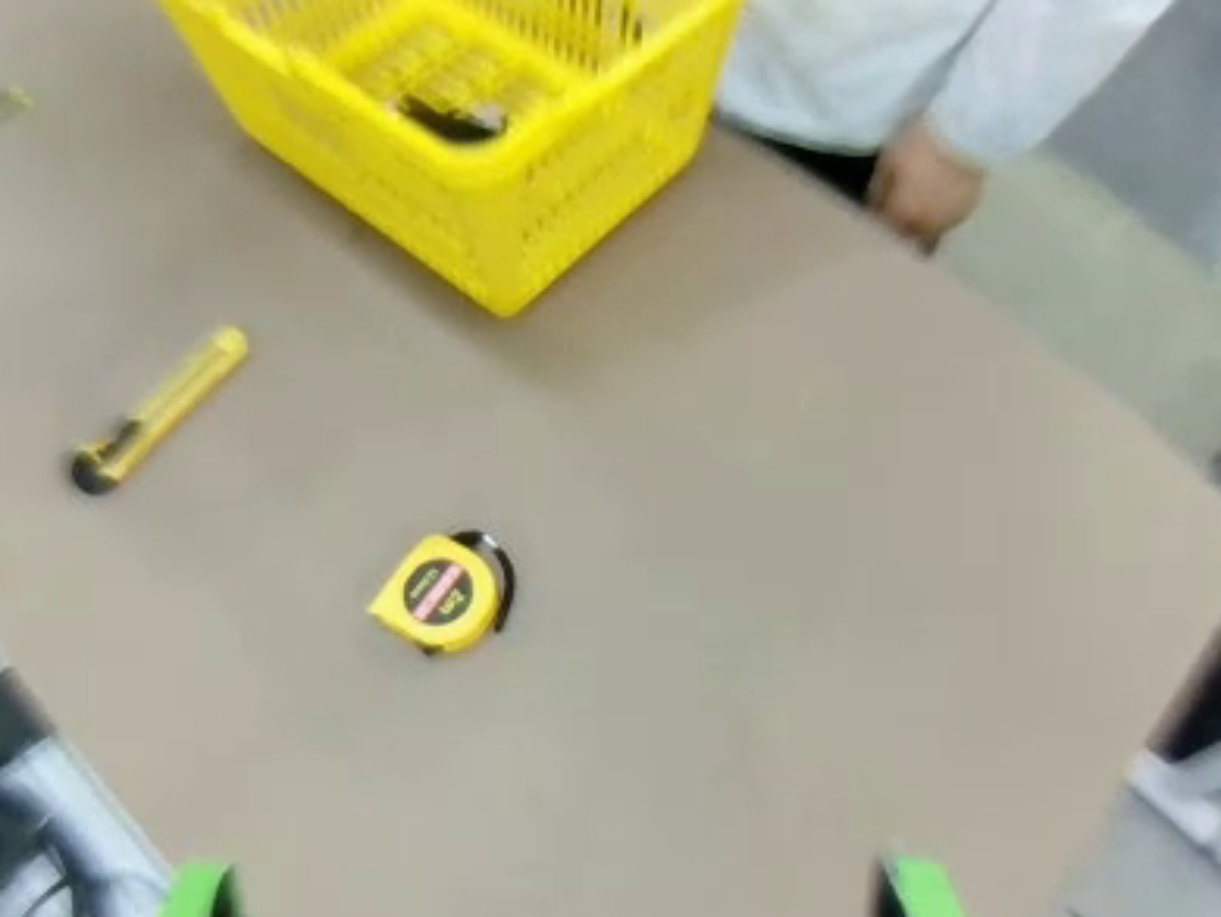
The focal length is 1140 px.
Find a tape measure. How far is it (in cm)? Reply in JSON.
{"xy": [446, 593], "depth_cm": 61.7}
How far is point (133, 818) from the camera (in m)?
0.599
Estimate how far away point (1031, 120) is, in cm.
70.2
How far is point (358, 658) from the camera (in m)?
0.628
